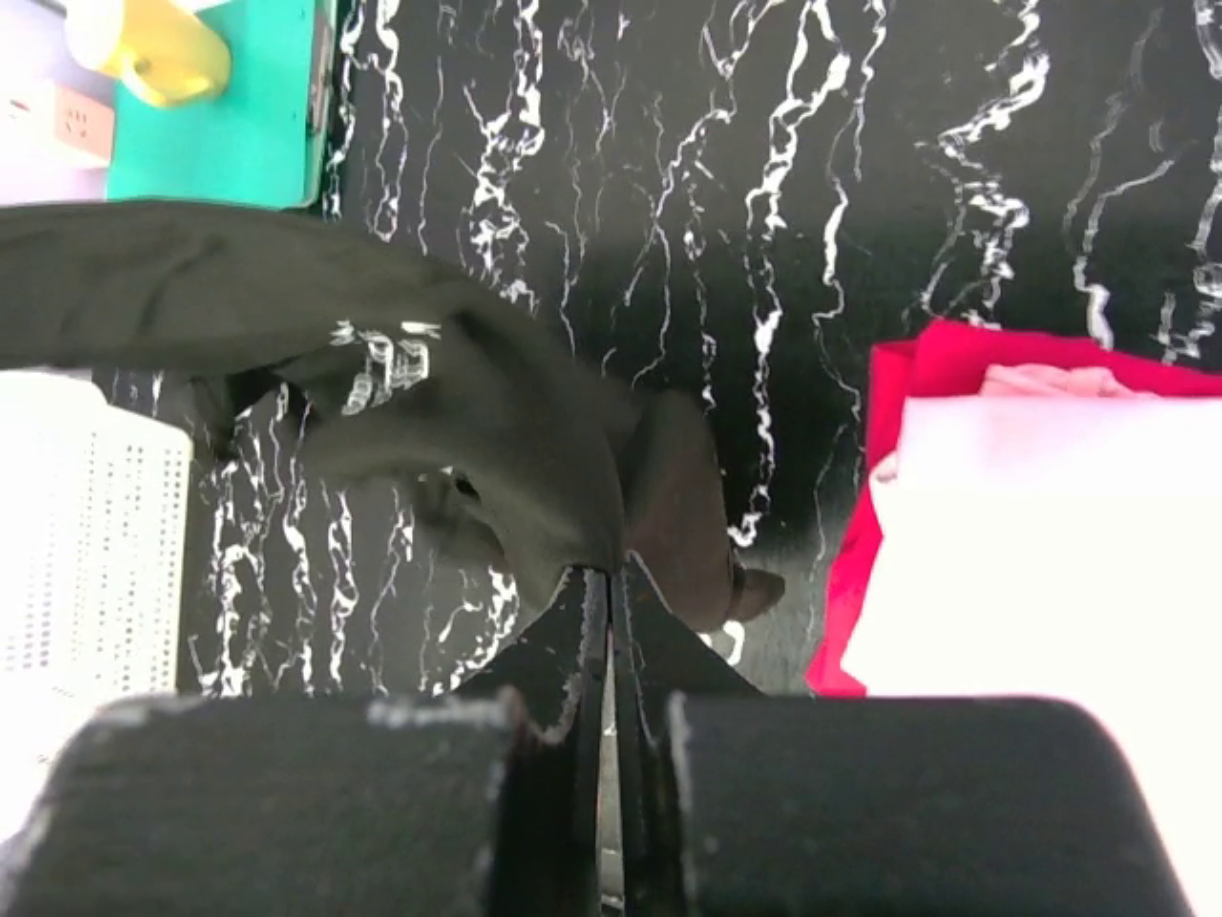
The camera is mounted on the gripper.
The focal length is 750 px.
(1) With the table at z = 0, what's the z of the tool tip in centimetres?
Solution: 32.7 centimetres
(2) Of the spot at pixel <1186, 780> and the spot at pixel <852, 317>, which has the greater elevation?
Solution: the spot at pixel <1186, 780>
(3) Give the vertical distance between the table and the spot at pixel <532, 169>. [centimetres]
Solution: 0.0 centimetres
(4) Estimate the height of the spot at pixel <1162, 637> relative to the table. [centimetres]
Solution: 6.8 centimetres
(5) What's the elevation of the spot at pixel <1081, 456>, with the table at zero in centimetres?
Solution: 7.1 centimetres
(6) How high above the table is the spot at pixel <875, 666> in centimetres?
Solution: 5.5 centimetres
